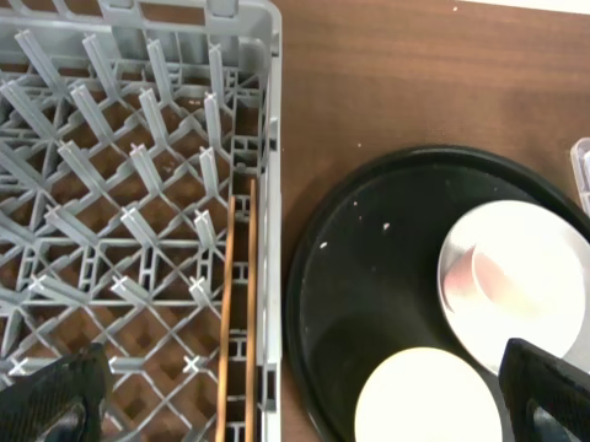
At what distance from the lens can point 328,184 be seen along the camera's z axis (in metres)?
0.43

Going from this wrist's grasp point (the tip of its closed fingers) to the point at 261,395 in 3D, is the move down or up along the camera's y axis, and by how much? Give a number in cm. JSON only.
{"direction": "down", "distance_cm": 9.9}

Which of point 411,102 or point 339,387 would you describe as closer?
point 339,387

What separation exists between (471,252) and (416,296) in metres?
0.07

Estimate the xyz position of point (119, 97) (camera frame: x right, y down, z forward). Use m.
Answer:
(-0.181, -0.128, 0.417)

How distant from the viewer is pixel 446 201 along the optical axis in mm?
431

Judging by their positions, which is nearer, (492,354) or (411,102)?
(492,354)

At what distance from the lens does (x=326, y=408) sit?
0.35 metres

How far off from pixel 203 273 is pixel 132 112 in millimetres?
188

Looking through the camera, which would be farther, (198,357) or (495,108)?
(495,108)

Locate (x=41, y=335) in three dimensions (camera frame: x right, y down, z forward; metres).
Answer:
(-0.204, 0.093, 0.326)

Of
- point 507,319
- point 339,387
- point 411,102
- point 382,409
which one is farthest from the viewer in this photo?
point 411,102

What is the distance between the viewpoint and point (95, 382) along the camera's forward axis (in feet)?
0.30

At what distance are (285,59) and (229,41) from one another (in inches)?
3.51

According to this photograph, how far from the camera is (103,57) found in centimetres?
36.8

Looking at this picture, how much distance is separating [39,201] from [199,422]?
244mm

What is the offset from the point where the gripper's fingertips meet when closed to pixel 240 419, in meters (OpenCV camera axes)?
(-0.047, 0.130, 0.233)

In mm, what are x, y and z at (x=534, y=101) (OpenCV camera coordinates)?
(310, -155, 503)

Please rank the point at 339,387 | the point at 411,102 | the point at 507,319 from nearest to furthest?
the point at 339,387, the point at 507,319, the point at 411,102

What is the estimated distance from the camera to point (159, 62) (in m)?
0.37

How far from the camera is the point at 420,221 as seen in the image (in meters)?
0.42

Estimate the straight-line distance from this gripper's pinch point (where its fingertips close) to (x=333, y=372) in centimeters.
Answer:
28.3

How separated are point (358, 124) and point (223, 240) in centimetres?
20.7

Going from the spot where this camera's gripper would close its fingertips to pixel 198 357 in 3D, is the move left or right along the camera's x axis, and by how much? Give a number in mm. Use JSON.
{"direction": "left", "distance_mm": 84}

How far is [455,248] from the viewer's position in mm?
403

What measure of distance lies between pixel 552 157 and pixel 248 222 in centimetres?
37.8

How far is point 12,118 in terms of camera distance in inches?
15.48
